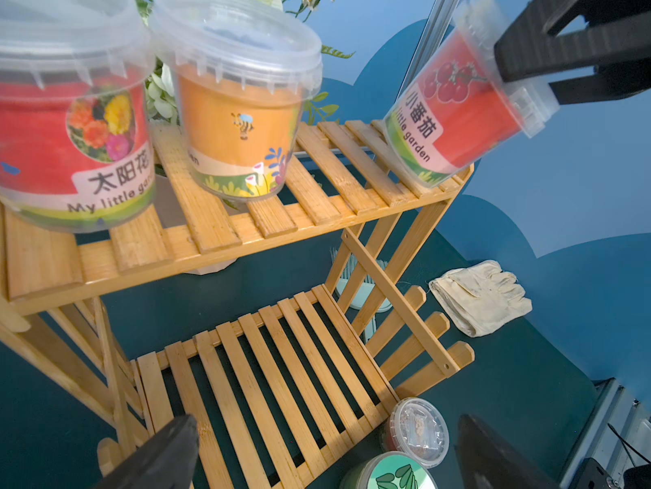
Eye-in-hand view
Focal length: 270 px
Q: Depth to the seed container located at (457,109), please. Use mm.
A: The z-distance from the camera to the seed container located at (457,109) is 141 mm.
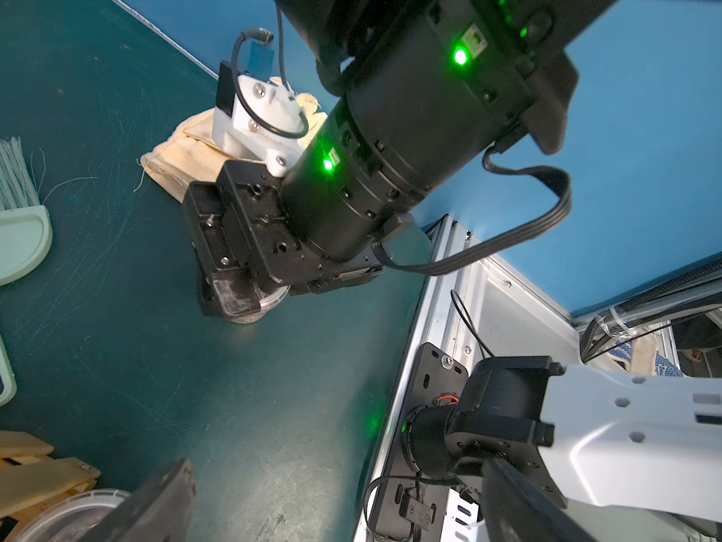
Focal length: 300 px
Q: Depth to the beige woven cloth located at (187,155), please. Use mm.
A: The z-distance from the camera to the beige woven cloth located at (187,155) is 297 mm.
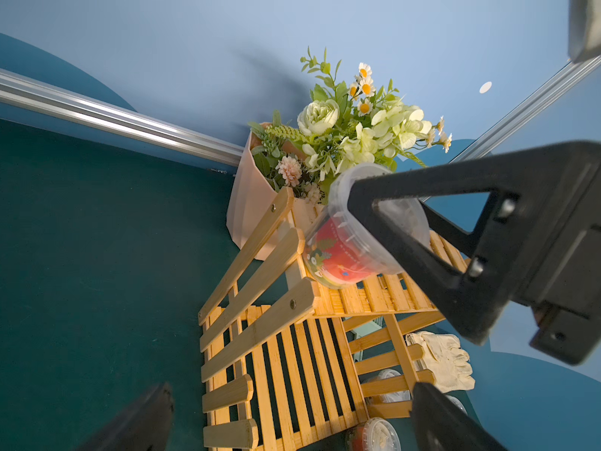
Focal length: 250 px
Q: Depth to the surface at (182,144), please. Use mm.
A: The z-distance from the camera to the surface at (182,144) is 478 mm.
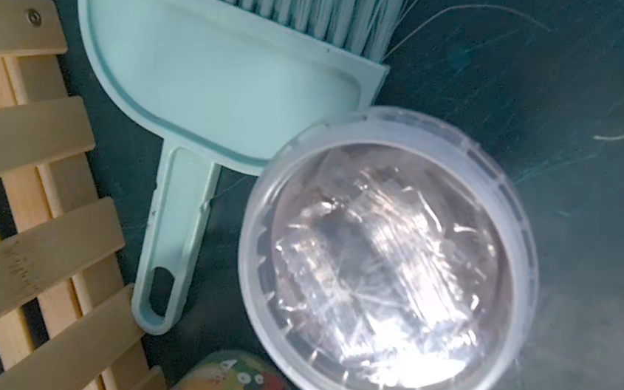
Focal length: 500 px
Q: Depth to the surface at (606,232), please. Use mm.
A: The z-distance from the camera to the surface at (606,232) is 157 mm.
